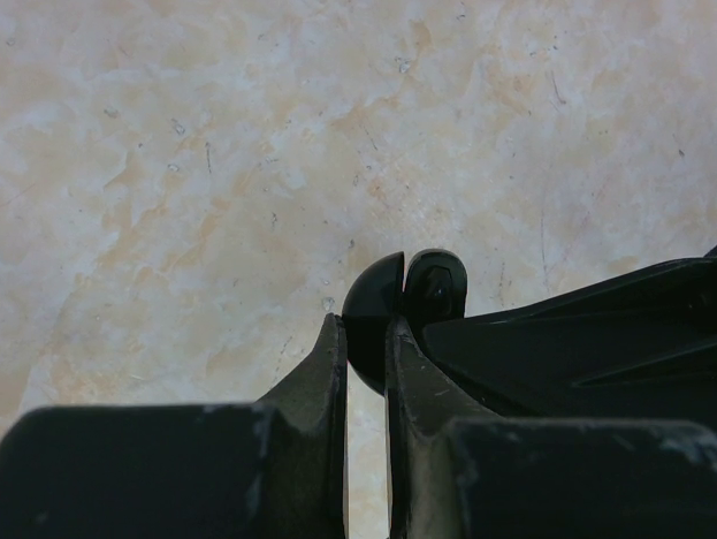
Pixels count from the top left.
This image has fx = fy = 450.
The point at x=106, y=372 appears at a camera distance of 27.8cm.
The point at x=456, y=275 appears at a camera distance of 14.9cm.
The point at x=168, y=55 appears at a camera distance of 27.6cm.
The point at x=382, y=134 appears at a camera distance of 30.7cm.
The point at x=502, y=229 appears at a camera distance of 33.0cm.
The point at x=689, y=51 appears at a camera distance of 35.9cm.
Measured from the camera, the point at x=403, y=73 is 30.8cm away.
